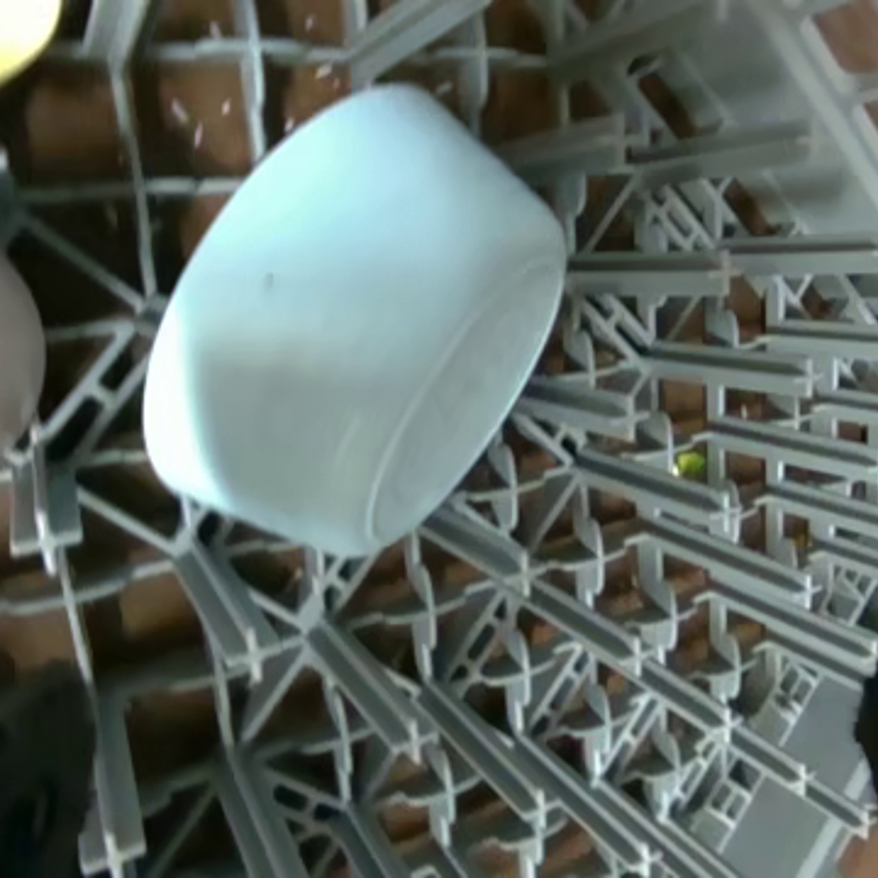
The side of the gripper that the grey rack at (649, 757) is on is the right.
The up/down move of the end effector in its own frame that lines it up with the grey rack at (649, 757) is 21.2 centimetres down.
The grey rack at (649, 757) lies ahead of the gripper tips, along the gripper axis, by 19.5 centimetres.
